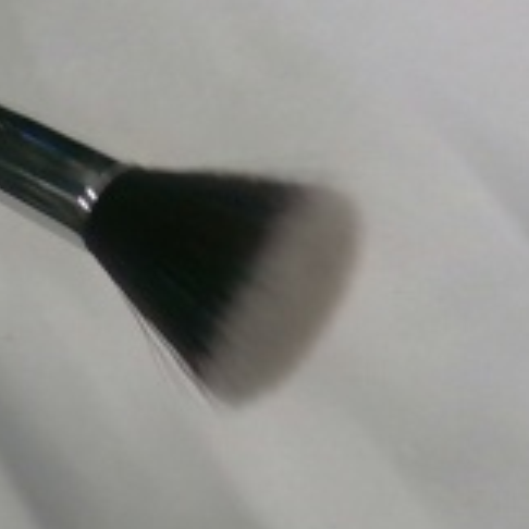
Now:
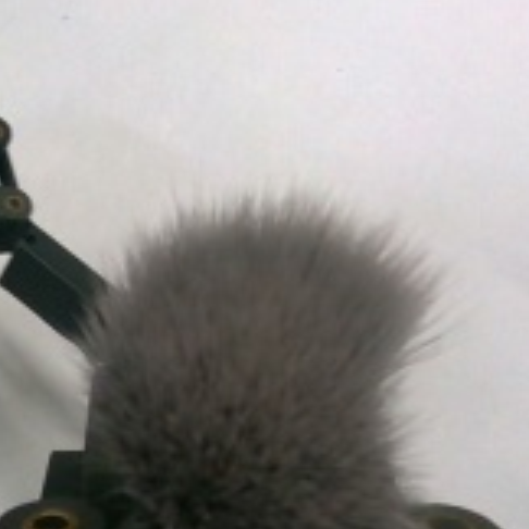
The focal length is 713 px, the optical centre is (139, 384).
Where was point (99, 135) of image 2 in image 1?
out of view
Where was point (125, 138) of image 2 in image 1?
out of view
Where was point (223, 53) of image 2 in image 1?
out of view
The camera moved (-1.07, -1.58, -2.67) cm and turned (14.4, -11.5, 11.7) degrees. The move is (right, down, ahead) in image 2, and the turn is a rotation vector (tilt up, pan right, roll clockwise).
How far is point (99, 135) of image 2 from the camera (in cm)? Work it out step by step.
Match in image 1: out of view, so can't triangulate
Depth by eye ≈ 33.8 cm
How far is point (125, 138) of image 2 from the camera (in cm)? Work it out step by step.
Match in image 1: out of view, so can't triangulate
Depth by eye ≈ 33.1 cm
